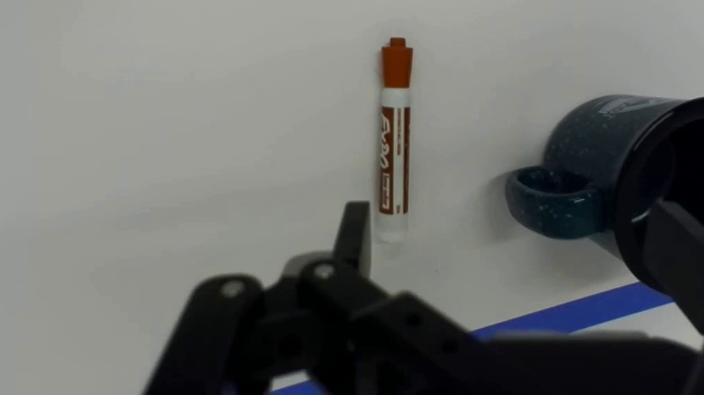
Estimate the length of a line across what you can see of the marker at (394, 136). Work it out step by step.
Physical size ~ 12.8 cm
Opposite edges: (391, 242), (398, 38)
Size in pixels = sqrt((398 - 391)**2 + (242 - 38)**2) = 204 px
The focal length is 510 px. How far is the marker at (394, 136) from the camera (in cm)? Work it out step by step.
Distance = focal length * physical size / size in pixels = 510 * 12.8 / 204 = 32.0 cm
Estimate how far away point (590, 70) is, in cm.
33.4
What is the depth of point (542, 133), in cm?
33.7
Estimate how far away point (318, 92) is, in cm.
30.7
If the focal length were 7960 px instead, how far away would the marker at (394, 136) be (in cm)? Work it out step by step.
Distance = focal length * physical size / size in pixels = 7960 * 12.8 / 204 = 499.5 cm
